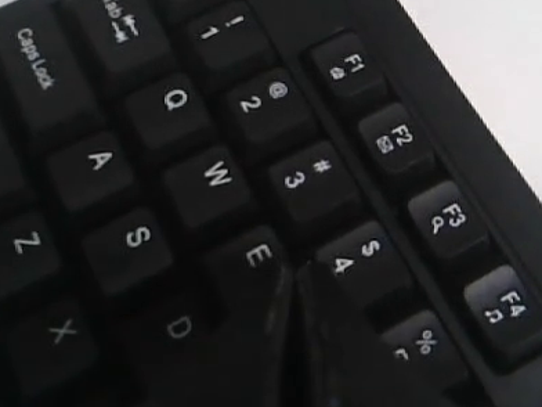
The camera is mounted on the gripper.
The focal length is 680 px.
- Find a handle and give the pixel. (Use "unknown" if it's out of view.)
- unknown
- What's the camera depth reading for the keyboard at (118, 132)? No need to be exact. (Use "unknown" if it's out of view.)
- 143 millimeters
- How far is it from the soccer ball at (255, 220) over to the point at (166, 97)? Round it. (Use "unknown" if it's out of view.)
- unknown
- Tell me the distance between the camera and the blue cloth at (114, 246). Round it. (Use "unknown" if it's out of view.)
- unknown
